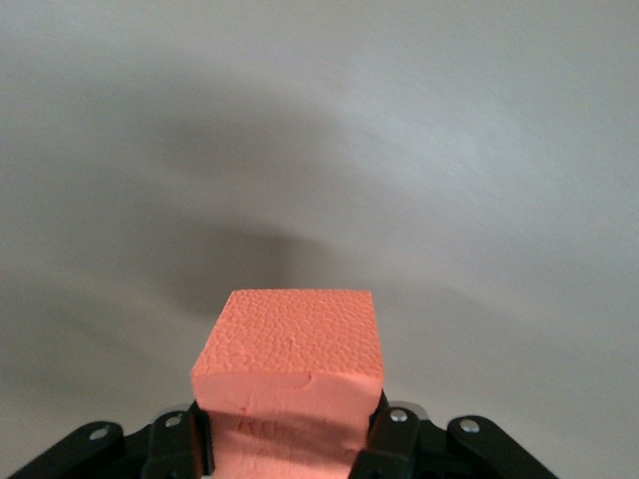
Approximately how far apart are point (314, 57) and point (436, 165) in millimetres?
97

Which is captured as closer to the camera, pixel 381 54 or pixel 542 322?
pixel 381 54

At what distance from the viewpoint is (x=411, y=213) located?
0.806 feet

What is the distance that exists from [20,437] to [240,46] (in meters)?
0.345

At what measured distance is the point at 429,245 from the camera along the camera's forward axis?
252 mm

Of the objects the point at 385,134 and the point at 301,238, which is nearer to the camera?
the point at 385,134

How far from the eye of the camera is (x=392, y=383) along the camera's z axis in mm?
282

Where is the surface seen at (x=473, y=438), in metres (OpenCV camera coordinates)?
(0.040, 0.052, 0.102)

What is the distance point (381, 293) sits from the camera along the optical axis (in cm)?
26.2

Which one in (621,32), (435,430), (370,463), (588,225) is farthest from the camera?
(588,225)

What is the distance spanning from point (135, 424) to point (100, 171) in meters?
0.196

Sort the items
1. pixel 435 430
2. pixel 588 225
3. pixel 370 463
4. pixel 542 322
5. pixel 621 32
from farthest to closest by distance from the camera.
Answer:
pixel 542 322
pixel 588 225
pixel 621 32
pixel 435 430
pixel 370 463

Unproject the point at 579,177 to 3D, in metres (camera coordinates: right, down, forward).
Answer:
(0.159, -0.039, 0.236)

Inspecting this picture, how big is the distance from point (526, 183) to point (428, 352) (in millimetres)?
131

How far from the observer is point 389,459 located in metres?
0.089

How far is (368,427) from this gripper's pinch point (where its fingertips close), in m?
0.052

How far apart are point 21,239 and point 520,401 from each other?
14.65 inches

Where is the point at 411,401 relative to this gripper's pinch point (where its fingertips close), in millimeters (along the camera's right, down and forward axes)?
(77, 59, 121)

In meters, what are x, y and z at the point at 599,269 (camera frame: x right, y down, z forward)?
(0.183, 0.019, 0.252)

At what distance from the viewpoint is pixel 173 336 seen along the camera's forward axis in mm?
277

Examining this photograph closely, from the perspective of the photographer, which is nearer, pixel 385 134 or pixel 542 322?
pixel 385 134

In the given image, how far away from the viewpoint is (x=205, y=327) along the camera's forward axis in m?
0.274

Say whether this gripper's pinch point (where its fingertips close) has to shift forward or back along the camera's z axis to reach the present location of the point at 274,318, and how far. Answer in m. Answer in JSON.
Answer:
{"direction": "back", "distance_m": 0.026}

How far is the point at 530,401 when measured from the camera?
0.282 meters

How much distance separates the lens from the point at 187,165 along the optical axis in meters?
0.242

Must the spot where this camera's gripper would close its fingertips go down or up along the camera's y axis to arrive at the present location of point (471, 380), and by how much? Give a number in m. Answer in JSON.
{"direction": "down", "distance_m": 0.042}

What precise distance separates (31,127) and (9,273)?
0.347 ft
